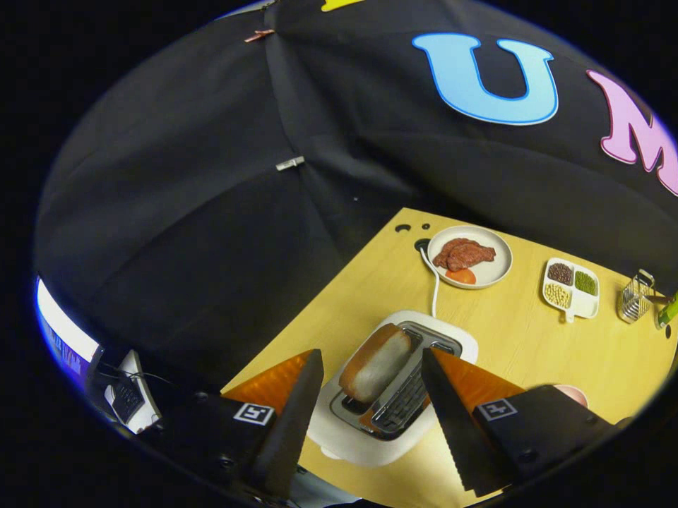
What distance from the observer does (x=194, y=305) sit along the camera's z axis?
0.591 m

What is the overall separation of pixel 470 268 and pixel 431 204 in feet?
0.942

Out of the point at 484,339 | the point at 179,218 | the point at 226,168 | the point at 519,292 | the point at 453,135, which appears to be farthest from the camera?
the point at 226,168

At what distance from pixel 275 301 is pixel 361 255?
0.403 m

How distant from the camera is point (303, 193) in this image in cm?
75.5

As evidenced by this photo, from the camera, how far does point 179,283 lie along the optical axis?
54.6 centimetres

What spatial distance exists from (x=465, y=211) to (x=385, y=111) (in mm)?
386

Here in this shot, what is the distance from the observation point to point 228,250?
2.077 feet

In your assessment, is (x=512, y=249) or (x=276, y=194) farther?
(x=276, y=194)

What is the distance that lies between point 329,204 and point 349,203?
0.073 metres

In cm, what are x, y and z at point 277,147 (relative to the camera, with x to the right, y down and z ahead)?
(-20.3, -38.3, 64.1)

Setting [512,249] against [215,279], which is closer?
[512,249]

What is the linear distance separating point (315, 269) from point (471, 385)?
2.651ft

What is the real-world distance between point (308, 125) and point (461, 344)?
2.471 feet

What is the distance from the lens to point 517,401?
0.166 feet

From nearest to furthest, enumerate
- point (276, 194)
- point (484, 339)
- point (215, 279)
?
1. point (484, 339)
2. point (215, 279)
3. point (276, 194)

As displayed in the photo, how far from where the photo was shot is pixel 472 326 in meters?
0.338

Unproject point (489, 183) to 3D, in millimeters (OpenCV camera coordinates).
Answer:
(361, -206, 457)

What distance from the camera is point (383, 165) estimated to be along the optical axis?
63.3 cm

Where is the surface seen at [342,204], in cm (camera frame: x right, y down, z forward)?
(0.8, -20.3, 81.0)

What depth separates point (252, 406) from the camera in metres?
0.069

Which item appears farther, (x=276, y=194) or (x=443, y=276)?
(x=276, y=194)

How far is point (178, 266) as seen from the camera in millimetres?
534
